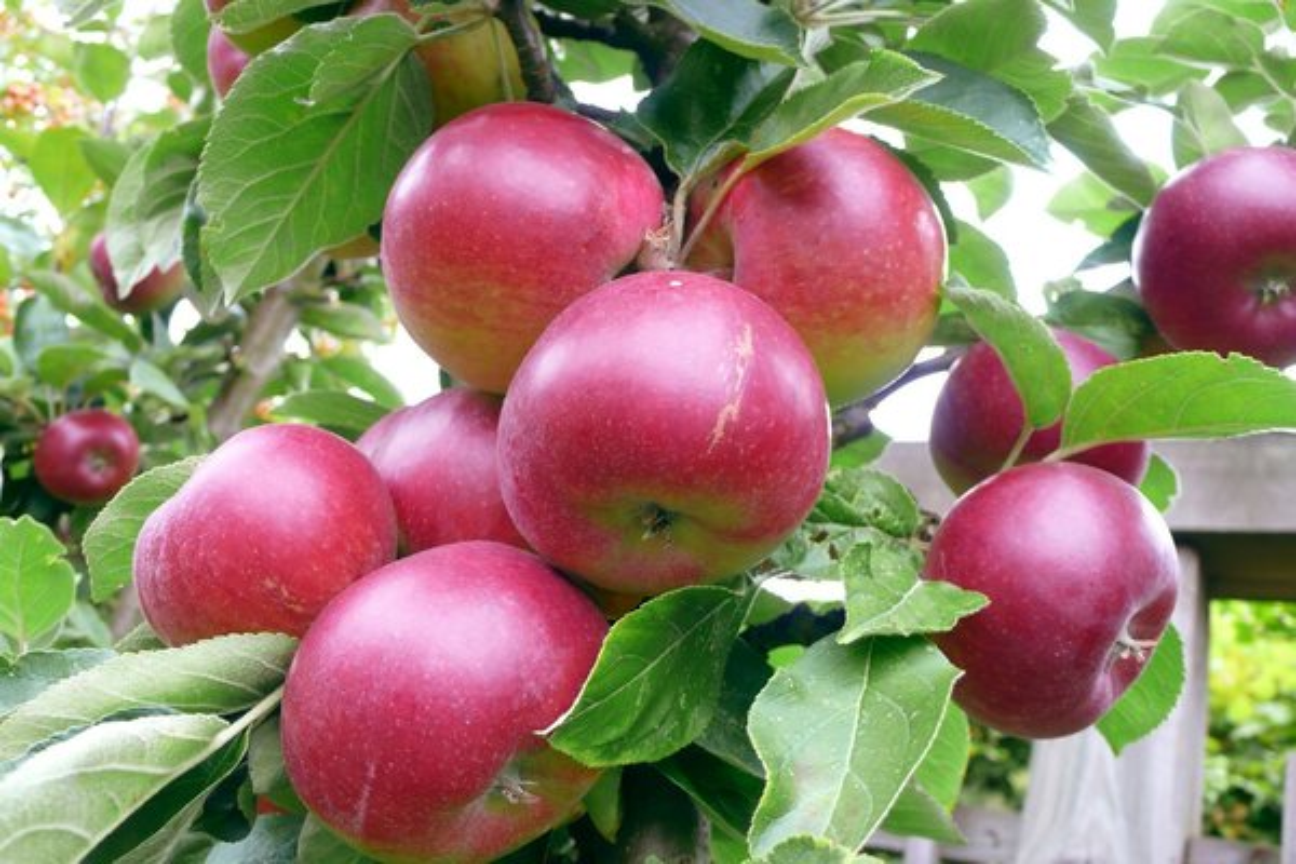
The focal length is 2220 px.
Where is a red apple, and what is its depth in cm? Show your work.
Location: (664, 433)
Endpoints: (517, 523), (806, 351)
Span in pixels = sqrt((806 - 517)^2 + (523 - 351)^2) = 336 px
Physical span: about 7.4 cm
Depth = focal length * physical span / span in pixels = 2220 * 7.4 / 336 = 48.9 cm
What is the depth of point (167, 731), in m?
0.49
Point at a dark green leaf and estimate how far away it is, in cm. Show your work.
Location: (307, 152)
Endpoints: (217, 273), (405, 22)
Span in pixels = sqrt((405 - 217)^2 + (273 - 22)^2) = 314 px
Physical span: about 8.2 cm
Depth = focal length * physical span / span in pixels = 2220 * 8.2 / 314 = 58.0 cm
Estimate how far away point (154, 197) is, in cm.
68.1
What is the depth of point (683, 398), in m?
0.48
